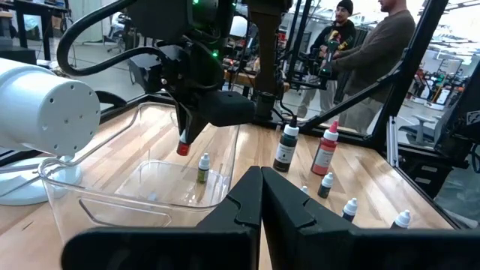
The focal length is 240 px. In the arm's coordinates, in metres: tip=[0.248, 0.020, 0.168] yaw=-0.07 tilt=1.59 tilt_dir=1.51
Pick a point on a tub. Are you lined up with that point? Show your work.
Tub: at (142, 184)
Going straight down, the gripper lands: below the picture
Gap right in the picture ≈ -0.139 m
Gap up in the picture ≈ 0.236 m
Picture right, in the arm's axes = (cos(yaw), sin(yaw)) = (cos(-0.07), sin(-0.07)) = (0.998, -0.070)
Picture up, in the arm's axes = (-sin(yaw), cos(yaw)) = (0.070, 0.998)
Move = gap right * picture right + gap up * picture up = -0.139 * (0.998, -0.070) + 0.236 * (0.070, 0.998) = (-0.122, 0.245) m
Target = tip + move = (0.248, 0.020) + (-0.122, 0.245) = (0.126, 0.265) m
Length of the move = sqrt((-0.122)^2 + 0.245^2) = 0.274 m
Lined up (within 0.02 m)? 0.274 >= 0.02, so no
